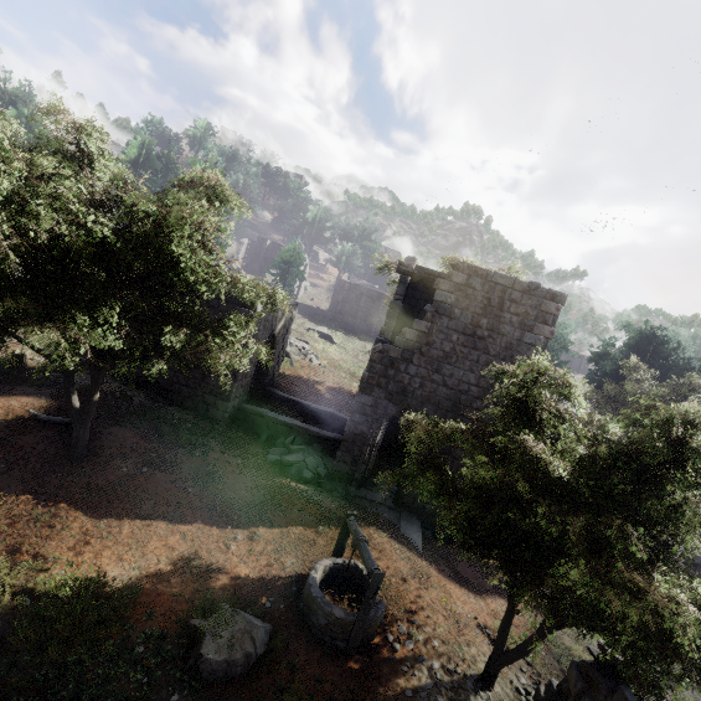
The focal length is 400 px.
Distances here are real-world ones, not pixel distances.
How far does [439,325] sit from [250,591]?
33.2ft

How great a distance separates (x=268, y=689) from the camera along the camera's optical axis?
748cm

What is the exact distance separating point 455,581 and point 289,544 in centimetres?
567

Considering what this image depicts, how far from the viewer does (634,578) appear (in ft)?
18.3

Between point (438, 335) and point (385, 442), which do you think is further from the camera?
point (385, 442)

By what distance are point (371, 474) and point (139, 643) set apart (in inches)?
453

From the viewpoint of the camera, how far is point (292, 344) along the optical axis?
31.1m

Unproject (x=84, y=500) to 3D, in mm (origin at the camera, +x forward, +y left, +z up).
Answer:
(9780, 6349, -3623)

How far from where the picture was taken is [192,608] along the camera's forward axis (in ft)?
27.2

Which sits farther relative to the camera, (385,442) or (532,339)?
(385,442)

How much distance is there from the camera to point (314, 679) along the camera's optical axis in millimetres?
7974

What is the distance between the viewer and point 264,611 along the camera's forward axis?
29.6 feet

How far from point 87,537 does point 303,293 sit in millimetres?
54276

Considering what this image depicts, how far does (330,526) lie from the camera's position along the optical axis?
12.2 m

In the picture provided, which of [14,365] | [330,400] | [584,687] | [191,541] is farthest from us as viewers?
[330,400]

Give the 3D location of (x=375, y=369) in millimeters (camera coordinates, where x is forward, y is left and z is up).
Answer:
(15046, -990, -724)

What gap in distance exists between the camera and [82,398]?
13.9 meters

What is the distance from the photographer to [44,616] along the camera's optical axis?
739 cm

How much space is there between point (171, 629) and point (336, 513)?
623cm

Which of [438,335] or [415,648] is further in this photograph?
[438,335]

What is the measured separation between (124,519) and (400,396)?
9331mm

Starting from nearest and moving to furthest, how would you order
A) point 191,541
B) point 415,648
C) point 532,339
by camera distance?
1. point 415,648
2. point 191,541
3. point 532,339

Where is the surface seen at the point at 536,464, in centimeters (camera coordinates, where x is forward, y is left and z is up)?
(674, -326, -200)
